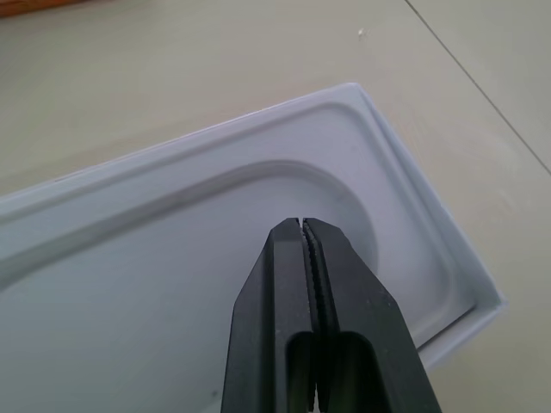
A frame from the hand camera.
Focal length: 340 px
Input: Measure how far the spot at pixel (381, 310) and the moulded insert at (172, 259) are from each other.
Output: 2.3 inches.
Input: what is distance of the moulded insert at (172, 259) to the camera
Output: 3.8 inches.
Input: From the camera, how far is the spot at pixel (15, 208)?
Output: 3.8 inches.
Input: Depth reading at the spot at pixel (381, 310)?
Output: 2.4 inches.
